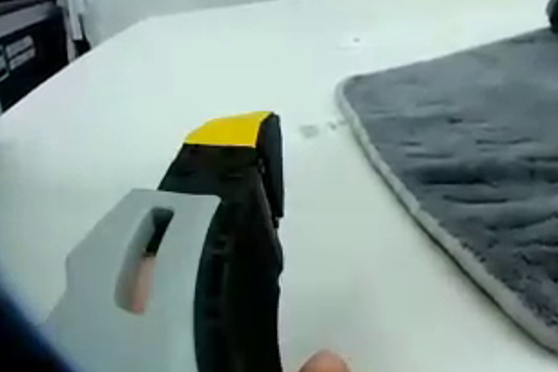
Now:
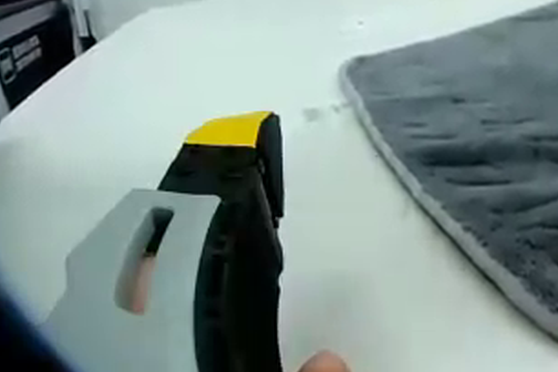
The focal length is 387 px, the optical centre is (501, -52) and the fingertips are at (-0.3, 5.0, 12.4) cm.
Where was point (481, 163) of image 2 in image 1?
[478, 181]
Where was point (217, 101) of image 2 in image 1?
[216, 106]
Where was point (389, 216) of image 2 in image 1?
[387, 231]
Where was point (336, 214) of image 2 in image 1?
[334, 229]
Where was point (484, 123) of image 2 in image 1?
[480, 142]
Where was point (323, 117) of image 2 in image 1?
[320, 134]
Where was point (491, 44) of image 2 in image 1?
[486, 65]
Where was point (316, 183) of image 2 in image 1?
[314, 199]
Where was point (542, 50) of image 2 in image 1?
[538, 71]
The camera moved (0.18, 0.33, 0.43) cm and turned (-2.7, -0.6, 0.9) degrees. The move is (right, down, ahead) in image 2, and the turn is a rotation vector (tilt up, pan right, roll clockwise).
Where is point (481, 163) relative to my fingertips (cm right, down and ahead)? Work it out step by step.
Same point in image 1: (478, 181)
Lens distortion: too large to triangulate
Estimated depth ≈ 16.5 cm
Right of the camera ≈ -0.9 cm
Down from the camera ≈ 10.3 cm
From the fingertips = (right, down, depth) − fingertips = (-0.9, 10.3, 16.5) − (-0.3, 5.0, 12.4) = (-0.6, 5.3, 4.1) cm
Between the fingers? no
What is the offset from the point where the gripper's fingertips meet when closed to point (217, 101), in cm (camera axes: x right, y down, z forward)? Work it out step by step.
Same point in image 1: (216, 106)
Lens distortion: too large to triangulate
Estimated depth ≈ 23.5 cm
Right of the camera ≈ -23.2 cm
Down from the camera ≈ 12.5 cm
From the fingertips = (right, down, depth) − fingertips = (-23.2, 12.5, 23.5) − (-0.3, 5.0, 12.4) = (-22.9, 7.5, 11.1) cm
Between the fingers? no
